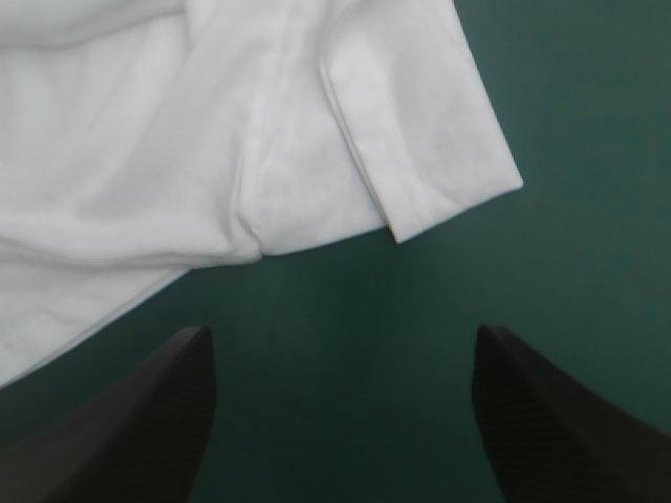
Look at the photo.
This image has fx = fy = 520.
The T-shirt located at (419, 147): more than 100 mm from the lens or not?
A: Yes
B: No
A

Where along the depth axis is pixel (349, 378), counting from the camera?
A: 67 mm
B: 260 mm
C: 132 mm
B

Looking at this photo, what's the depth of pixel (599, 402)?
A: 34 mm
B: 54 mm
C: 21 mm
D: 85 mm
D

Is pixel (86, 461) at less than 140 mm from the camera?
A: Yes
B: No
A

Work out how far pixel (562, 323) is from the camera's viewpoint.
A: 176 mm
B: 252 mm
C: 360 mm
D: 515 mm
B

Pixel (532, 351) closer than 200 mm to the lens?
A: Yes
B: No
A

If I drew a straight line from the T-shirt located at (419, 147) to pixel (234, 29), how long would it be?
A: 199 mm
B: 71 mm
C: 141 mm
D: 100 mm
D

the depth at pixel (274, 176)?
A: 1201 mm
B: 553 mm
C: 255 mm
C

